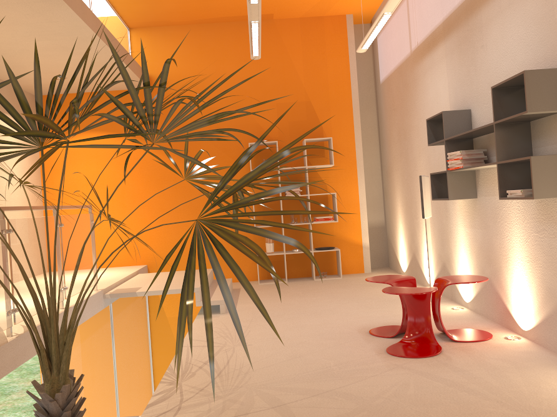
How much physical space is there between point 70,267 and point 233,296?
96.0 inches

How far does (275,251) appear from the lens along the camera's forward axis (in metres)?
8.19

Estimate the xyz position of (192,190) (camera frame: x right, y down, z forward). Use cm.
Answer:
(-128, -27, 814)

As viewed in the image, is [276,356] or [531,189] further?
[276,356]

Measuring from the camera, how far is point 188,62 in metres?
8.11

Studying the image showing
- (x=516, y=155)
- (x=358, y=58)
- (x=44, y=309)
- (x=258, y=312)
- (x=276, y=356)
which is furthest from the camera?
(x=358, y=58)

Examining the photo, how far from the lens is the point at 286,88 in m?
8.17

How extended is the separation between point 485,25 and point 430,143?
125 centimetres

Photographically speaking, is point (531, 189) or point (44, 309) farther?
point (531, 189)

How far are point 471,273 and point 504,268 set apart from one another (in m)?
0.74

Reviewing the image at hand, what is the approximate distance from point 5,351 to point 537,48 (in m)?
4.03

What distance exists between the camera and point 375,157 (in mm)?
8722

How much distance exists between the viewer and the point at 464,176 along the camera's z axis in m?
4.90

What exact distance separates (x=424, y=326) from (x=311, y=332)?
1.03 meters

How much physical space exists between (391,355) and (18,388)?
2.61 m

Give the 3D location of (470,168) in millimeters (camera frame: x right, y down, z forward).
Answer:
(1519, -317, 4403)

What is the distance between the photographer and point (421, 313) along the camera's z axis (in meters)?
4.22

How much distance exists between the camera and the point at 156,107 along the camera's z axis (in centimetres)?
230

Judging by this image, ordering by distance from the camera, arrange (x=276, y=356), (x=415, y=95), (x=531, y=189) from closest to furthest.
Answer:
1. (x=531, y=189)
2. (x=276, y=356)
3. (x=415, y=95)

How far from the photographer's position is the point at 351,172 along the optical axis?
26.9 ft

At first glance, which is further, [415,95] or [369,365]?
[415,95]

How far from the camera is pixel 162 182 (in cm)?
812

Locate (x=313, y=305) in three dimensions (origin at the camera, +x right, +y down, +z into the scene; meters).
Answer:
(0.38, 1.05, 6.00)
